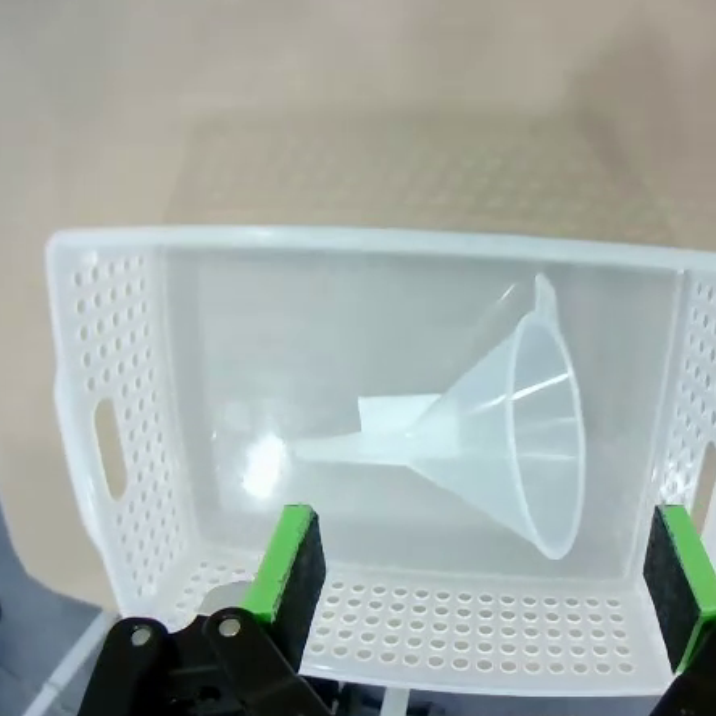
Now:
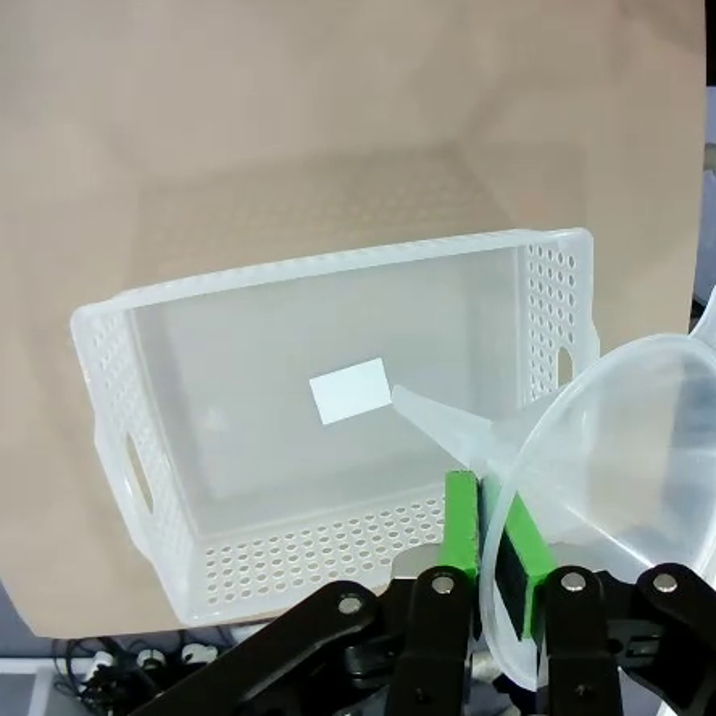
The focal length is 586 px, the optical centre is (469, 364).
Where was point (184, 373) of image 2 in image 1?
[210, 347]
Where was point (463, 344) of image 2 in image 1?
[578, 403]
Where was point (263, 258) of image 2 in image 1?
[326, 225]
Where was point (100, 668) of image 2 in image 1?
hidden
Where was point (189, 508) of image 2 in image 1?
[192, 507]
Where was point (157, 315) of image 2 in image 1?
[191, 268]
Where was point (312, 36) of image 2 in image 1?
out of view
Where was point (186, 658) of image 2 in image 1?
hidden
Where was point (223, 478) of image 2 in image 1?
[235, 485]
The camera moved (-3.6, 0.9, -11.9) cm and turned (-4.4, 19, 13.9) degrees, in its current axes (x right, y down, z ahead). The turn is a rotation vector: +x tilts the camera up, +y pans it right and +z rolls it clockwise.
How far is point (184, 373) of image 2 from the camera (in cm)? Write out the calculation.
Match in image 1: (210, 347)
Lens distortion: too large to triangulate
Depth: about 34.1 cm
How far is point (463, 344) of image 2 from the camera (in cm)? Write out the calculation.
Match in image 1: (578, 403)
Lens distortion: small
With the camera's turn undone = (578, 403) rotated by (4.4, -19, -13.9) degrees = (384, 354)
Parallax in x = 384 - 463 = -79 px
Pixels from centre = 384 - 469 = -85 px
Depth = (focal length * move right - pixels from centre * move ahead) / parallax = (586 * (-3.6) - (-85) * (-11.9)) / (-79) = (-2109.6 - 1011.5) / (-79) = -3121.1 / (-79) = 39.5 cm
